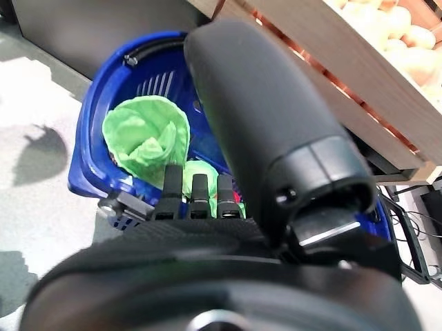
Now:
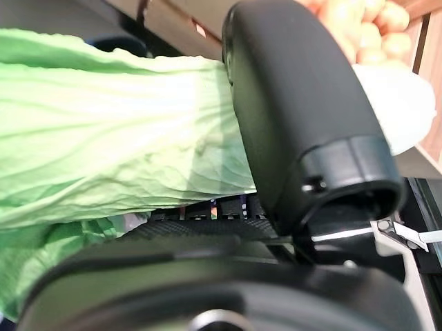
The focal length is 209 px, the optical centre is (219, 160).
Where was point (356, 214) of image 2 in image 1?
on the gripper
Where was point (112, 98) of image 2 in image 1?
out of view
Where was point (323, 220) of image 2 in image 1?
on the gripper
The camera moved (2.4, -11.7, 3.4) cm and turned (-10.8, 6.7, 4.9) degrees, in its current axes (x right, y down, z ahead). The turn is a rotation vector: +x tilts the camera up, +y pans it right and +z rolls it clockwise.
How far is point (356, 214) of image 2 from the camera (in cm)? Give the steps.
Same point in image 1: it moves with the camera, so can't triangulate
Depth by eye ≈ 5.7 cm
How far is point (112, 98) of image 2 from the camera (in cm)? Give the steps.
Same point in image 1: out of view, so can't triangulate
Depth by eye ≈ 9.3 cm
